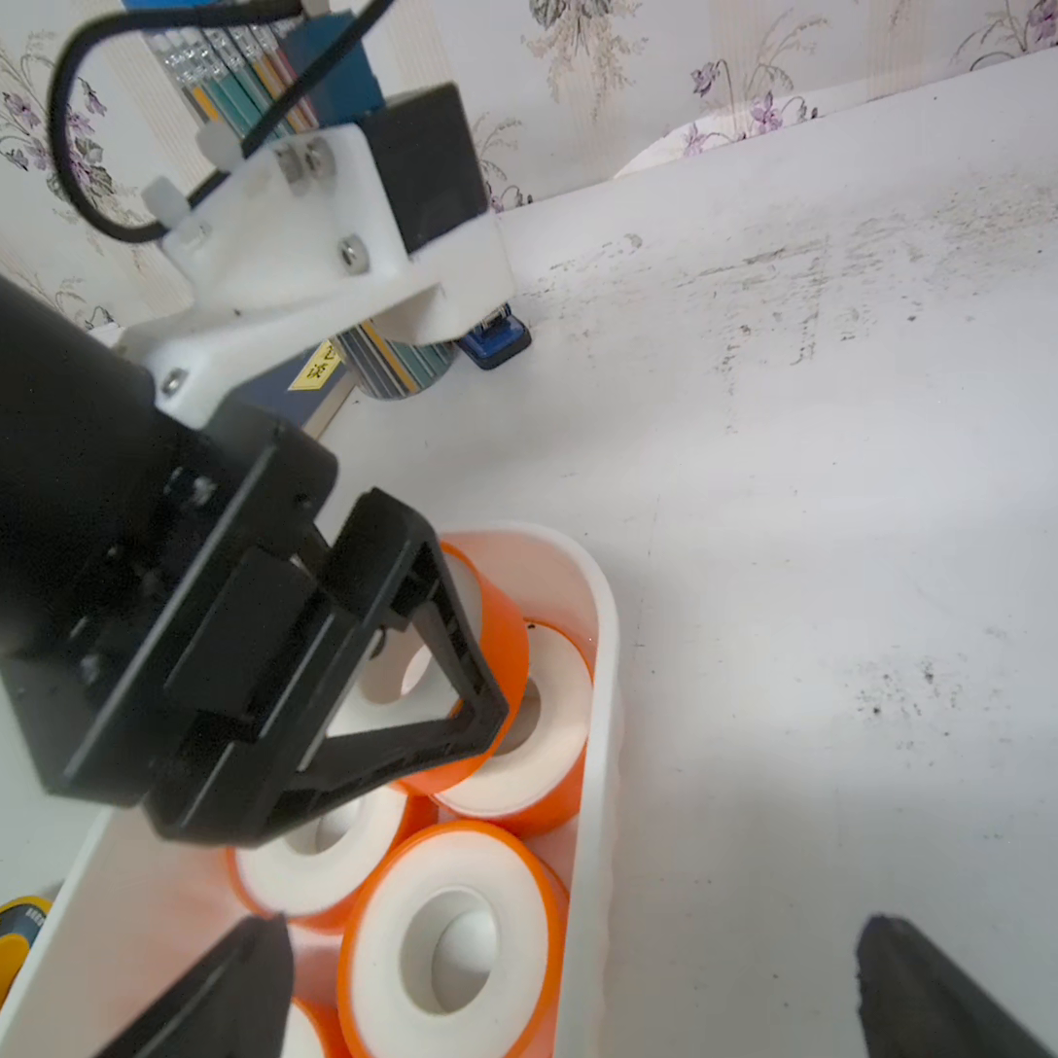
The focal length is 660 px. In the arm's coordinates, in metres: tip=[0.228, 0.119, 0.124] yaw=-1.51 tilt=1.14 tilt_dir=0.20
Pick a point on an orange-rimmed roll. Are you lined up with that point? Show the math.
Orange-rimmed roll: at (451, 958)
Where the gripper would land if it went straight down: (681, 1037)
Offset right in the image ≈ -0.070 m
Offset up in the image ≈ 0.020 m
Image right, in the arm's axes = (cos(yaw), sin(yaw)) = (cos(-1.51), sin(-1.51)) = (0.061, -0.998)
Image up, in the arm's axes = (-sin(yaw), cos(yaw)) = (0.998, 0.061)
Move = offset right × image right + offset up × image up = -0.070 × (0.061, -0.998) + 0.020 × (0.998, 0.061) = (0.016, 0.071) m
Goal = tip + move = (0.228, 0.119) + (0.016, 0.071) = (0.244, 0.190) m
Length of the move = √(0.016² + 0.071²) = 0.073 m
Lined up (within 0.02 m)? 0.073 ≥ 0.02, so no
